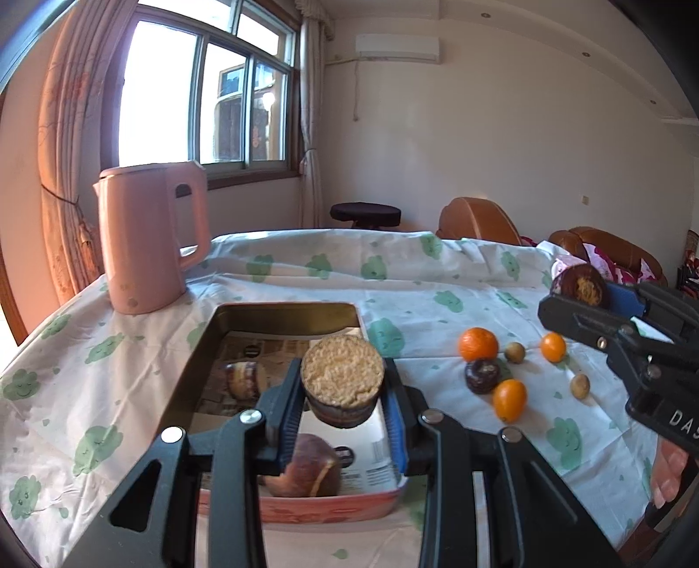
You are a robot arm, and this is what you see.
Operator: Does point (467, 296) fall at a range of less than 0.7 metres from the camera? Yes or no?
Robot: Yes.
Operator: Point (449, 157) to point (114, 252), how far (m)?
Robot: 2.58
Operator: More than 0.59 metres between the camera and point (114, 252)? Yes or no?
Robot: No.
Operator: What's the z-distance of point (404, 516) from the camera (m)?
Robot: 0.12
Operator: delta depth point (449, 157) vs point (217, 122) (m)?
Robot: 0.82
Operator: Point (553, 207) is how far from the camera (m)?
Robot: 1.94
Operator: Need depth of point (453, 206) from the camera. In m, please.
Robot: 1.68
